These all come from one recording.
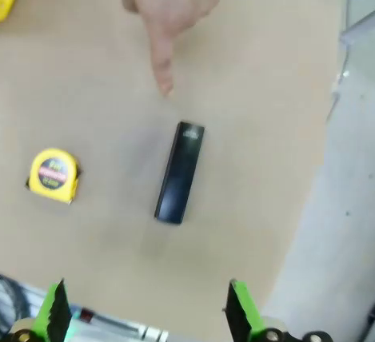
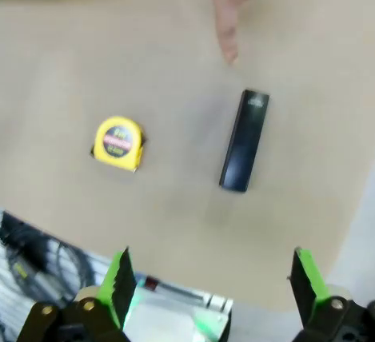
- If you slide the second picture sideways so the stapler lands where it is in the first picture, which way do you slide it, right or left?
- left
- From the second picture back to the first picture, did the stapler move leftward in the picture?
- yes
